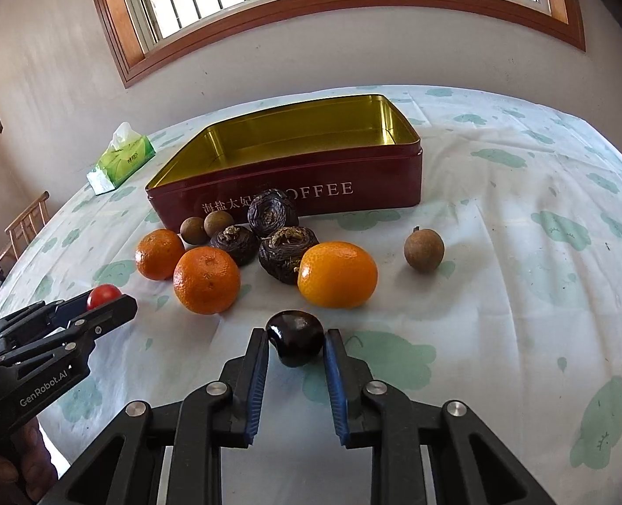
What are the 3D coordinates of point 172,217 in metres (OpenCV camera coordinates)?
(-0.124, -0.034, 0.220)

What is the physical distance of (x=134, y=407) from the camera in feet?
0.19

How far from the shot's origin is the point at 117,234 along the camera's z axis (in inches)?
10.66

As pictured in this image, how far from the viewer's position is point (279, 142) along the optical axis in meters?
0.34

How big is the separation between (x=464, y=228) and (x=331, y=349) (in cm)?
13.3

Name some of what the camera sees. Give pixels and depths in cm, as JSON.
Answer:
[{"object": "dark glossy fruit", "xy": [295, 338], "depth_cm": 11.2}]

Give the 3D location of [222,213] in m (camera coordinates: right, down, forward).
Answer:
(-0.069, -0.031, 0.201)

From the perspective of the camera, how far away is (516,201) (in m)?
0.18

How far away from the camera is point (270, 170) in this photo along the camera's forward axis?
0.18 meters

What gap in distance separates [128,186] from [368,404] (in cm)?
49.7

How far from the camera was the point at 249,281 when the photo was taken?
17.2 centimetres

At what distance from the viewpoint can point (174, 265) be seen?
18.4 centimetres

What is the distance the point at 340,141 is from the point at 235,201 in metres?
0.17

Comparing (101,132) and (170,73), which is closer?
(170,73)

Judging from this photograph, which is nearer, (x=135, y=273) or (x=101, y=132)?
(x=135, y=273)

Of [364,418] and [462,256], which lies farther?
[462,256]

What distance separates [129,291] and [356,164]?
0.21 m

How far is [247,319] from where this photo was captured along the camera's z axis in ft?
0.49
